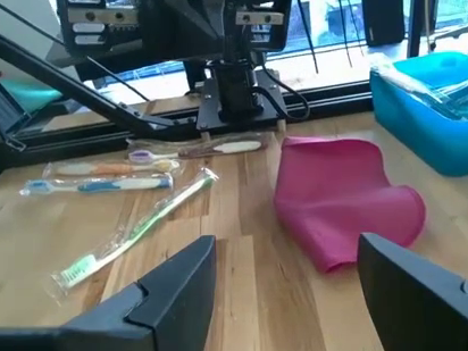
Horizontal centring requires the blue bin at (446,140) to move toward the left.
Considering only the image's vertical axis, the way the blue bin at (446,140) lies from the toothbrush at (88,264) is up.
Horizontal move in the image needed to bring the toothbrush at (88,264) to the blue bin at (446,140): right.
